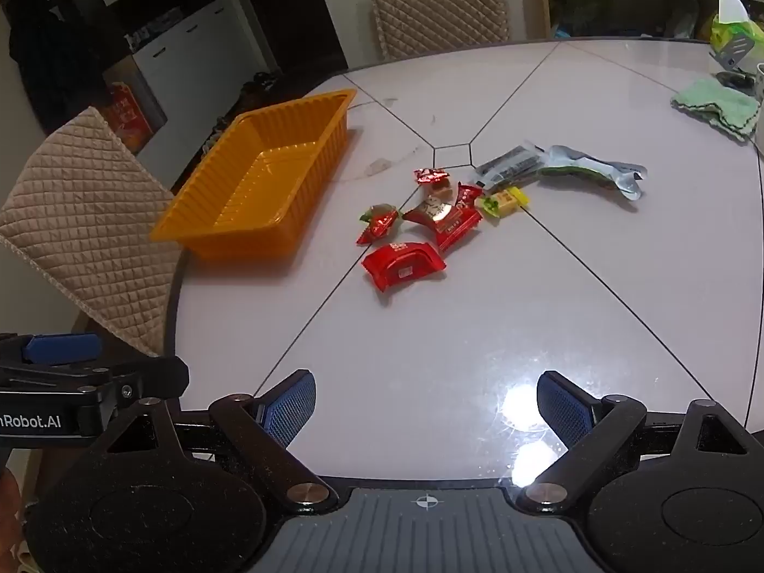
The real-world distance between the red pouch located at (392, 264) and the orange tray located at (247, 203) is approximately 28.7cm.
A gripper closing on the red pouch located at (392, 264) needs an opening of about 3.6cm.
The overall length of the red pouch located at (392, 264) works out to 6.1cm.
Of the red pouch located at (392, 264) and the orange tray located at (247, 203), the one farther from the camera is the orange tray.
